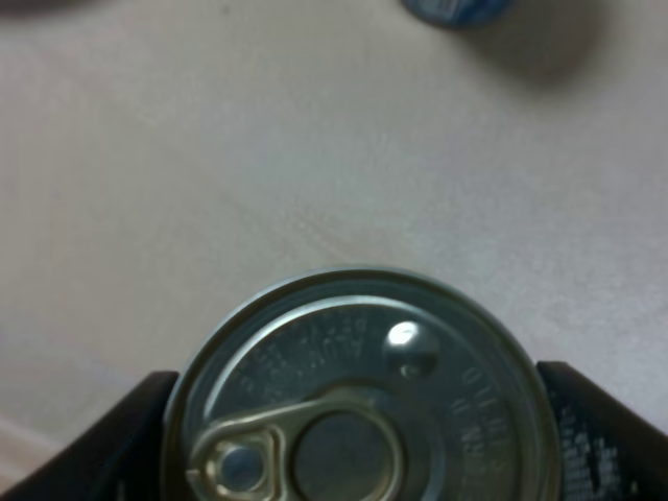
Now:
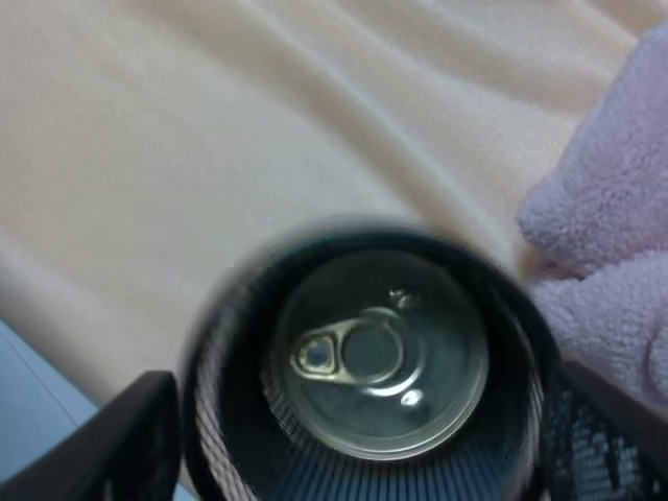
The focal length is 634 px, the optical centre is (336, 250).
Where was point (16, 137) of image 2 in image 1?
out of view
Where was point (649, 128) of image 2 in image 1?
out of view
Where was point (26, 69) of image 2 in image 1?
out of view
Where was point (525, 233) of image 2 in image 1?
out of view
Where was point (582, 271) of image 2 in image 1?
out of view
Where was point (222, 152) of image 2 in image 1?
out of view
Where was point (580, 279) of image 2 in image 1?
out of view
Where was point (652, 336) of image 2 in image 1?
out of view
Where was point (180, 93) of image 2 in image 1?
out of view
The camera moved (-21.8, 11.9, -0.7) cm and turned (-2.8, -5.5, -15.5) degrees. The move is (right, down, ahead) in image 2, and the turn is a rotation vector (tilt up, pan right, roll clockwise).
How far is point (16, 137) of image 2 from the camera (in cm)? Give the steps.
Same point in image 1: out of view, so can't triangulate
Depth ~ 24.7 cm
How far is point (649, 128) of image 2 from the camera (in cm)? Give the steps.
Same point in image 1: out of view, so can't triangulate
Depth ~ 15.5 cm
